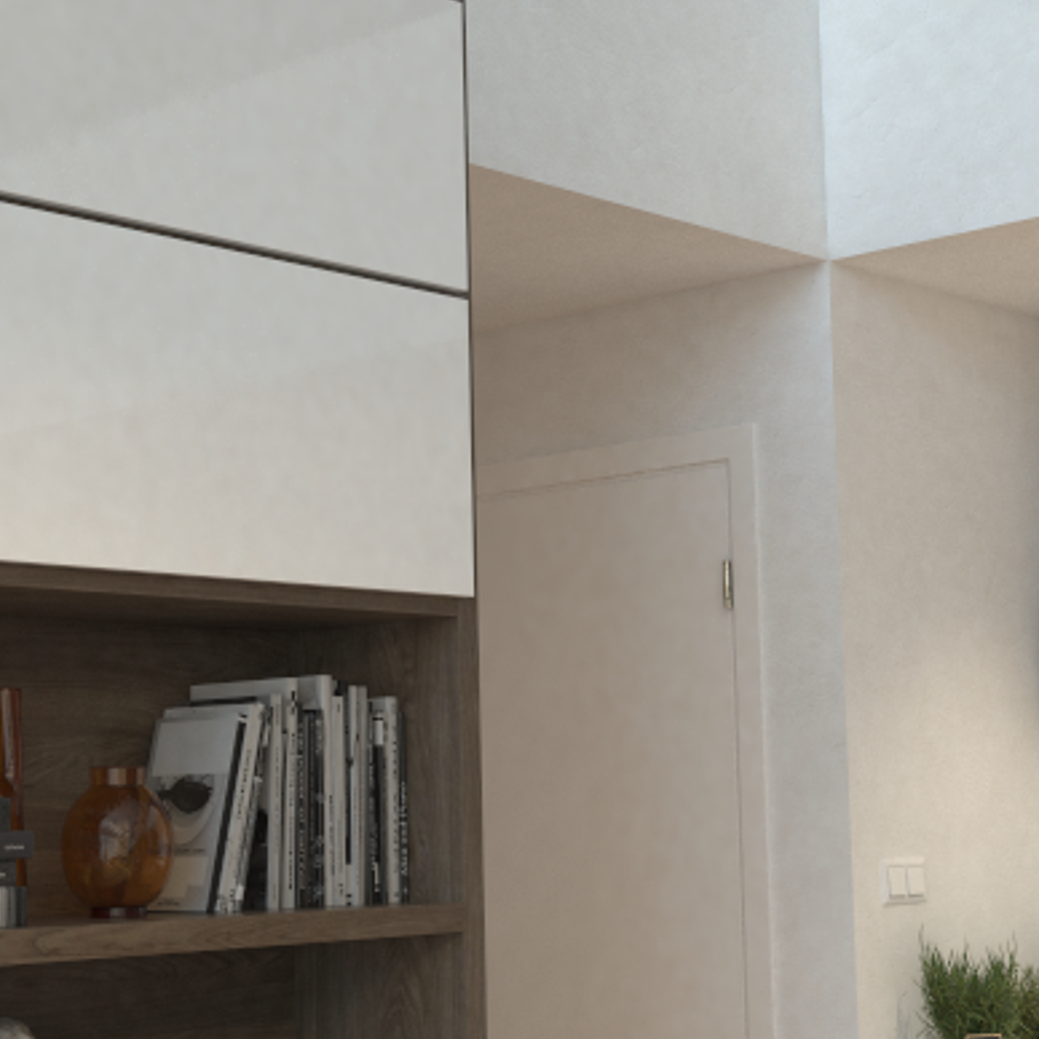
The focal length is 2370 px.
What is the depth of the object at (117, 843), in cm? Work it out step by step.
Opposite edges: (117, 766), (117, 918)
Real size: about 17.4 cm
Size in the image = 918 - 766 = 152 px
Distance from the camera = focal length * real size / size in the image = 2370 * 17.4 / 152 = 271.3 cm
